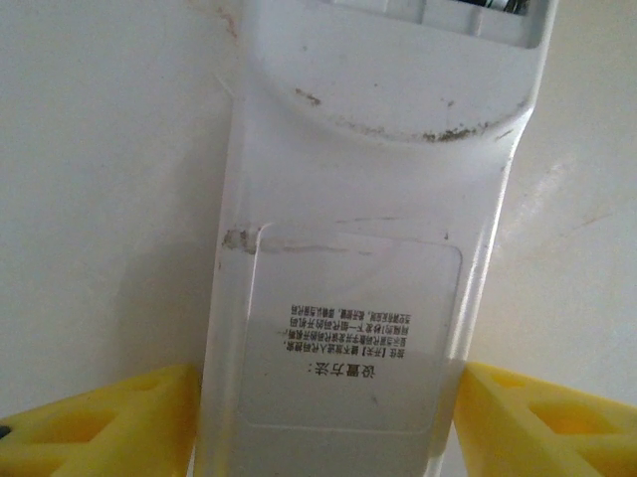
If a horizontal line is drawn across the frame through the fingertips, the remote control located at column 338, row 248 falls above it.
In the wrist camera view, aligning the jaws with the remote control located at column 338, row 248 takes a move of 0.2 cm to the right and 3.9 cm up.
